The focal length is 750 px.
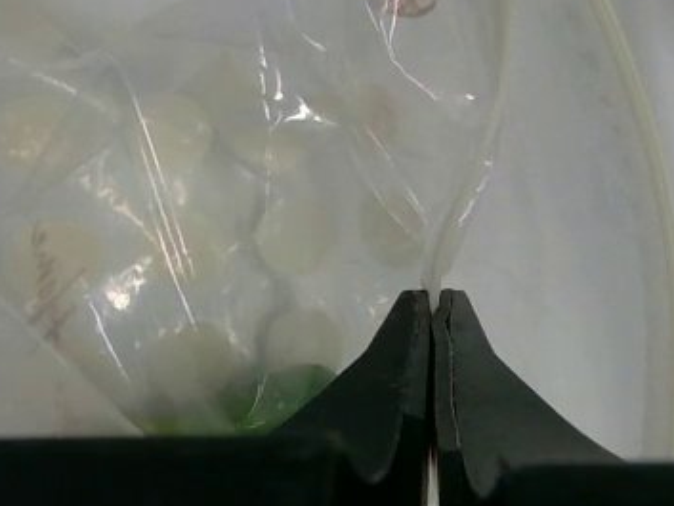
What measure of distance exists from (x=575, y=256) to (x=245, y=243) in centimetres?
17.3

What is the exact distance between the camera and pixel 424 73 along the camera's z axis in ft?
1.100

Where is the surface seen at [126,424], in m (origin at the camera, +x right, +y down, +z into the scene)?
(-0.070, 0.058, 0.266)

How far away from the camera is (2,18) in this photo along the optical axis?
0.259 metres

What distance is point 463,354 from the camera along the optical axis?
0.353ft

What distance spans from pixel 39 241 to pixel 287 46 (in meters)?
0.121

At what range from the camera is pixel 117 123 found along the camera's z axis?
271 millimetres

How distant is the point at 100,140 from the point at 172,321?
6.8cm

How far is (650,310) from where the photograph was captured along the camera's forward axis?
1.277 ft

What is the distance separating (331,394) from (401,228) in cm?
22.6

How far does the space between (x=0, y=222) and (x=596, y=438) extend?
27.9 centimetres

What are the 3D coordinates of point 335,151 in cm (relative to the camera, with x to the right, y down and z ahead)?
(0.0, -4.2, 30.9)

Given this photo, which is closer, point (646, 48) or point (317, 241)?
point (317, 241)

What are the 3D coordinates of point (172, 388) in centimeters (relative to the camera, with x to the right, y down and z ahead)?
(-5.6, 4.7, 27.1)

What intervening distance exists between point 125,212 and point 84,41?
62 mm

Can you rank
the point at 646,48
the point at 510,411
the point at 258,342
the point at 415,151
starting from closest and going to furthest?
the point at 510,411, the point at 258,342, the point at 415,151, the point at 646,48

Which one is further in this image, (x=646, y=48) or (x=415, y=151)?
(x=646, y=48)

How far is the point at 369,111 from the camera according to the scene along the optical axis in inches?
12.51

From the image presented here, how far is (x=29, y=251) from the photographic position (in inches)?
10.06

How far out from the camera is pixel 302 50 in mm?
307

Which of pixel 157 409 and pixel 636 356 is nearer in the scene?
pixel 157 409

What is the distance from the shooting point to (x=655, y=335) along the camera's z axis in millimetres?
389

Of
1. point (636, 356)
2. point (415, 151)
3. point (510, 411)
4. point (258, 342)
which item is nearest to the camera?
point (510, 411)
